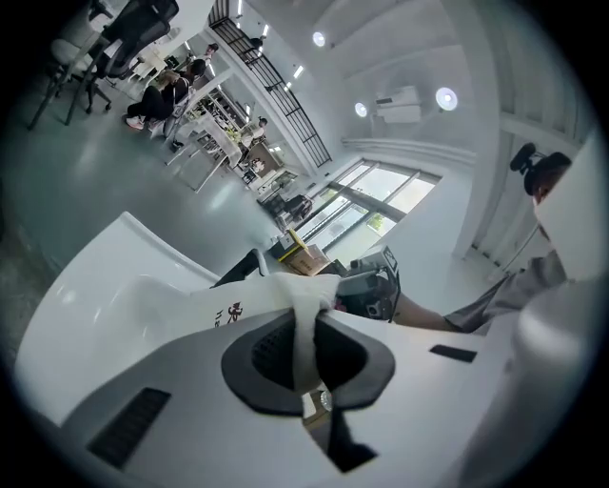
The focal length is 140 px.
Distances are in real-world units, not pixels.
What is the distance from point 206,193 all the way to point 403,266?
320.5 cm

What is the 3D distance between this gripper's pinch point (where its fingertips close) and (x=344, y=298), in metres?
0.214

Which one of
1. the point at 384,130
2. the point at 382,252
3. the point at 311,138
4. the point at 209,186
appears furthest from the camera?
the point at 311,138

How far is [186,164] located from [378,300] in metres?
2.620

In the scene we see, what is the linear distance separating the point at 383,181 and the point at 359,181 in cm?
86.3

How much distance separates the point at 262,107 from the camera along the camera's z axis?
12.698 ft

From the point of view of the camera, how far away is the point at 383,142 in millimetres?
3846

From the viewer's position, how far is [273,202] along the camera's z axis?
17.854ft

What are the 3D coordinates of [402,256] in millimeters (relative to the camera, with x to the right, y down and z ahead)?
(1710, 318, 2128)

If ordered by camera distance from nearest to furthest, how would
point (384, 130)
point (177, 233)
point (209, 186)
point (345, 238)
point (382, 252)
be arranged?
point (382, 252) < point (177, 233) < point (209, 186) < point (345, 238) < point (384, 130)

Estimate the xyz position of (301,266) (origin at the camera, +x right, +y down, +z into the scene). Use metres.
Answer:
(-0.002, 0.577, 2.884)

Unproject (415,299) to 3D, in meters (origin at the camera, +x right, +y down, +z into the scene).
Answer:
(1.658, 0.897, 1.664)

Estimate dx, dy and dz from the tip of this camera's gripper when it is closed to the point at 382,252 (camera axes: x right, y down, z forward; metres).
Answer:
(0.159, -0.025, 0.162)

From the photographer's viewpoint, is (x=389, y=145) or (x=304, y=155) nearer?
(x=389, y=145)

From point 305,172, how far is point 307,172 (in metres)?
0.211

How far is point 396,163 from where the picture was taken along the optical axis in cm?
387.7

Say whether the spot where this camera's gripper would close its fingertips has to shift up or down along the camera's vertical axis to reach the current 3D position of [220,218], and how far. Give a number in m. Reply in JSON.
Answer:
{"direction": "up", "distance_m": 0.301}

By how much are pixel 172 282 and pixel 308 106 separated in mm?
6706

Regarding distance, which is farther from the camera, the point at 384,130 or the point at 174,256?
the point at 384,130

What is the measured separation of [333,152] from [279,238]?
5.075 meters

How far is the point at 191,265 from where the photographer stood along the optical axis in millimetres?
325

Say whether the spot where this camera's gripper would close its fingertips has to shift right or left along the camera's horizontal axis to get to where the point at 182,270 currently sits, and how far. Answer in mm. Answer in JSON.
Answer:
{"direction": "left", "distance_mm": 309}

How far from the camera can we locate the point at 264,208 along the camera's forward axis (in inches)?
196.81

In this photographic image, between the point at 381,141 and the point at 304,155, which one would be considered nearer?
the point at 381,141

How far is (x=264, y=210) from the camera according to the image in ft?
15.548

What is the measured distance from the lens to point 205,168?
2.268 metres

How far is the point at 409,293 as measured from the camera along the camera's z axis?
176.5cm
